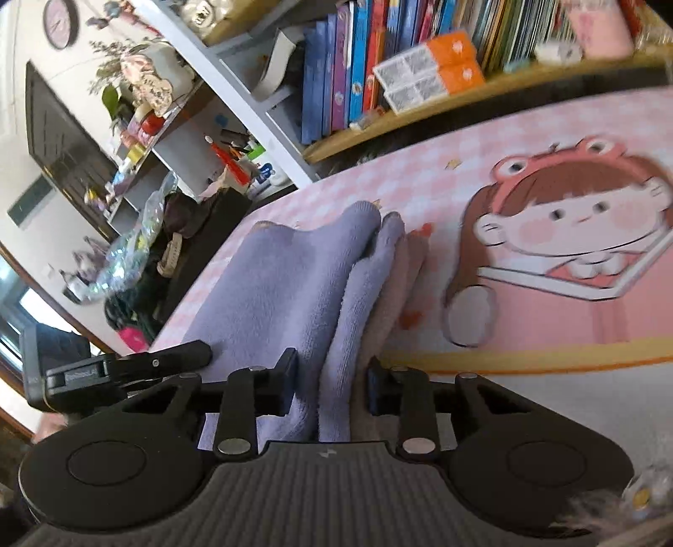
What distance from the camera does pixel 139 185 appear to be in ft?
3.39

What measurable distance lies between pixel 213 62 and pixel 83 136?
1439mm

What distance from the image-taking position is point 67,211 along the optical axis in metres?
1.93

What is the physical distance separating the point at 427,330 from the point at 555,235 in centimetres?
11.3

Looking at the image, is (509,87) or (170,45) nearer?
(509,87)

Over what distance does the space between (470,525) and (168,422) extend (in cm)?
6.6

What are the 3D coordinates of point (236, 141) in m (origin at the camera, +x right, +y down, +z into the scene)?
(-0.244, -0.380, 0.779)

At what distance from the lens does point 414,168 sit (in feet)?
1.18

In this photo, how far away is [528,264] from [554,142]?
16.6 cm

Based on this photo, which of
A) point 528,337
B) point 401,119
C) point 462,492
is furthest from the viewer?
point 401,119

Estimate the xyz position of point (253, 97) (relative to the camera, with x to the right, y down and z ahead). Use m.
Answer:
(-0.124, -0.317, 0.470)

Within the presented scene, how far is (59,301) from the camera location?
6.083 feet

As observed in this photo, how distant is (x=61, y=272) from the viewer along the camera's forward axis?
188.2cm

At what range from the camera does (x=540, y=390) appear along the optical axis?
0.12 m

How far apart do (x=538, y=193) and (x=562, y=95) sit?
0.811 ft

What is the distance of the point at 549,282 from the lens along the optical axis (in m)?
0.15

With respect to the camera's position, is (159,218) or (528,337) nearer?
(528,337)

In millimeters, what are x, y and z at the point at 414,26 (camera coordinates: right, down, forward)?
(130, -369, 333)

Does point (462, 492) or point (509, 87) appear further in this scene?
point (509, 87)

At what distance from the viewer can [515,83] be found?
11.35 inches

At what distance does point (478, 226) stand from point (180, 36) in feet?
1.78

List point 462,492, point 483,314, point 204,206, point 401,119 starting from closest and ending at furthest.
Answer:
1. point 462,492
2. point 483,314
3. point 401,119
4. point 204,206

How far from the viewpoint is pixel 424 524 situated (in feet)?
0.12
